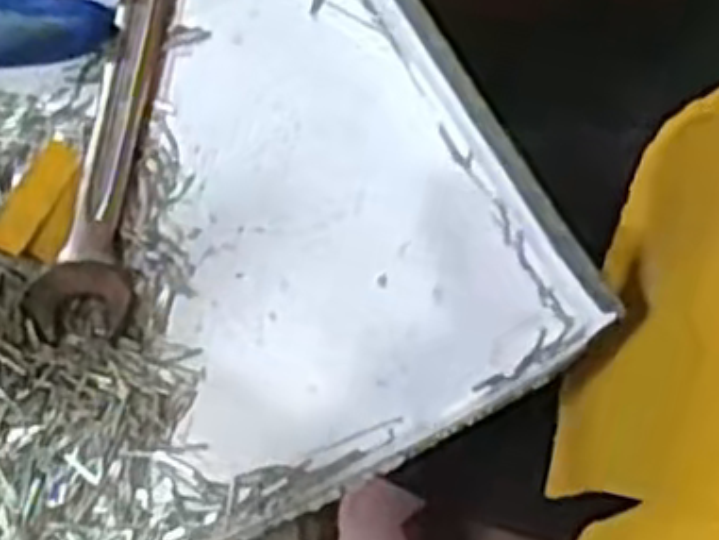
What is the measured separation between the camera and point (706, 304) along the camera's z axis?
42.8cm

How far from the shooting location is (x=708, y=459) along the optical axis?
39.7cm

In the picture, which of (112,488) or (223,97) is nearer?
(112,488)

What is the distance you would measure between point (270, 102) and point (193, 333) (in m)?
0.089

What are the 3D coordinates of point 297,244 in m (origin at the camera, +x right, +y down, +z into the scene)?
(-0.021, -0.009, 0.439)

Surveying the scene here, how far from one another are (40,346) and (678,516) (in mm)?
206

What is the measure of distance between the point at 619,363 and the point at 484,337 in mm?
54

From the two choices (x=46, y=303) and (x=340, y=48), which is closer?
(x=46, y=303)

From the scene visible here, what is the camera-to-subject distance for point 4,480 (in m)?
0.400

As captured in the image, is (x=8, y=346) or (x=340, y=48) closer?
(x=8, y=346)

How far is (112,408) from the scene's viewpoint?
0.412 metres

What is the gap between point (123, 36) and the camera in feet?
1.491

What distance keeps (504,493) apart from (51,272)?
0.243 meters

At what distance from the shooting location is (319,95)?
0.460 meters

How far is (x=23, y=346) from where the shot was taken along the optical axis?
0.413 meters

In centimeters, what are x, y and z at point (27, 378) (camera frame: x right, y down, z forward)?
(-10.7, 3.5, 41.0)

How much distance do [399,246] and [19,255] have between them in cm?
12.8

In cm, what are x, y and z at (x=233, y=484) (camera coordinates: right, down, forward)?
(-4.0, 6.8, 41.1)

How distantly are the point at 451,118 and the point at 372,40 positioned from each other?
4.1cm

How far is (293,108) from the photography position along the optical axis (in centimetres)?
45.7

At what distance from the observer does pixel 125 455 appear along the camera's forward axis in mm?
408
